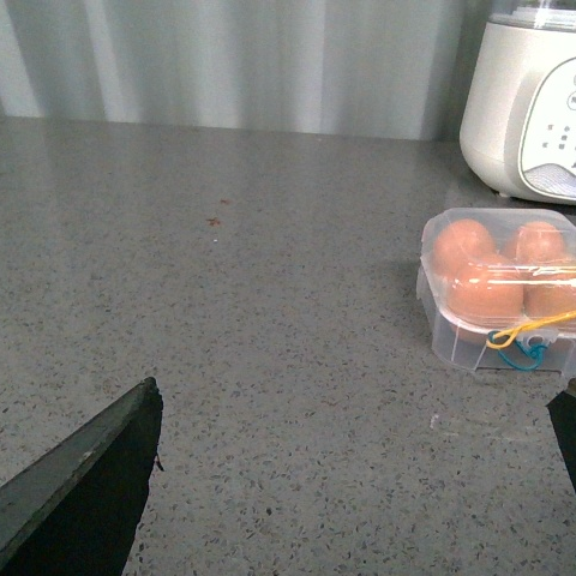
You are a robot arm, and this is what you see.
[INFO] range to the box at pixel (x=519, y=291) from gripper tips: 18 cm.
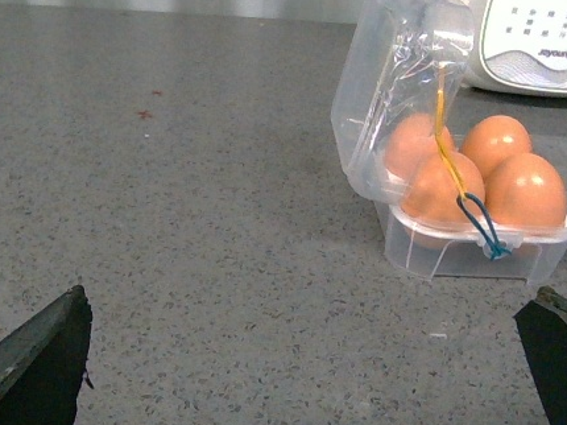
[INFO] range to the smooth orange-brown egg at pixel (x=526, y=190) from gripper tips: 19 cm.
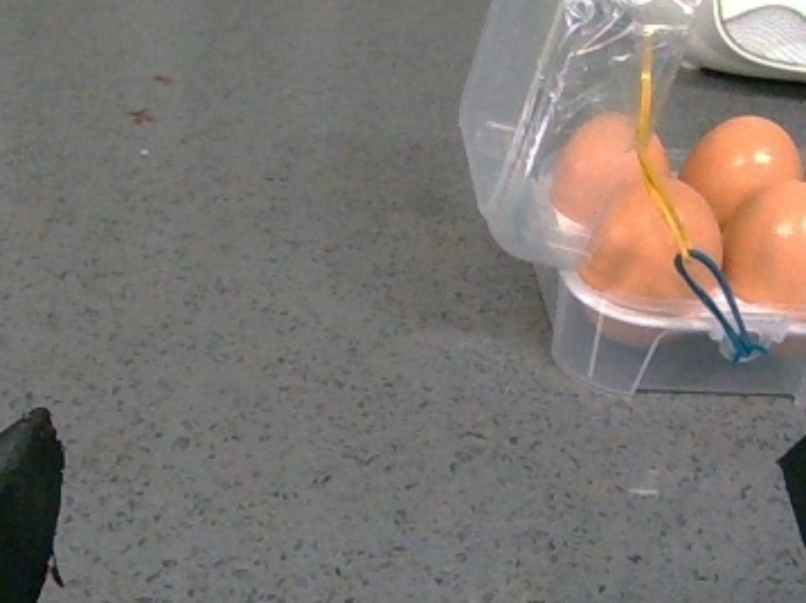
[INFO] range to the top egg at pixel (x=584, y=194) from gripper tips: 16 cm.
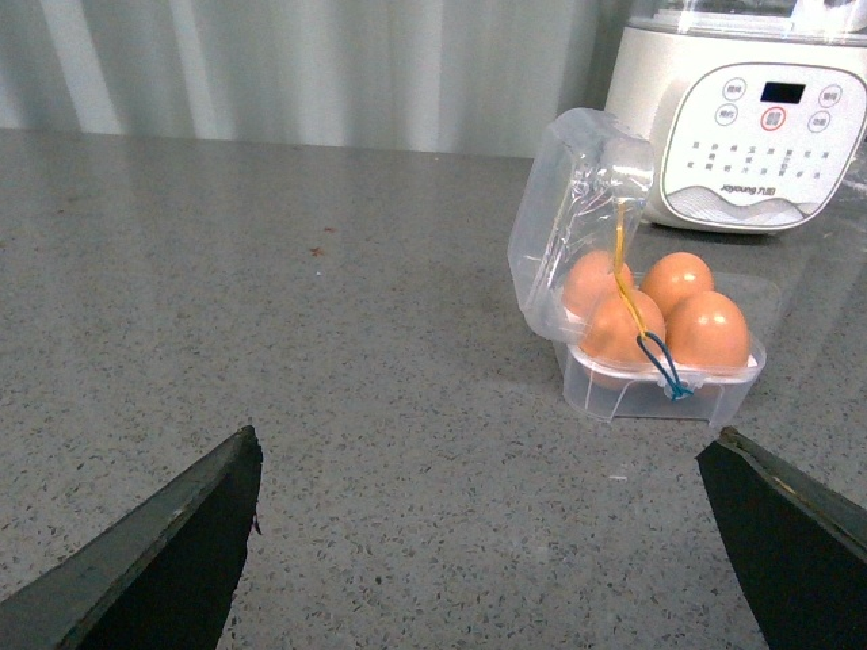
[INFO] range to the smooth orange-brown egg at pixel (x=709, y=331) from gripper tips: 19 cm.
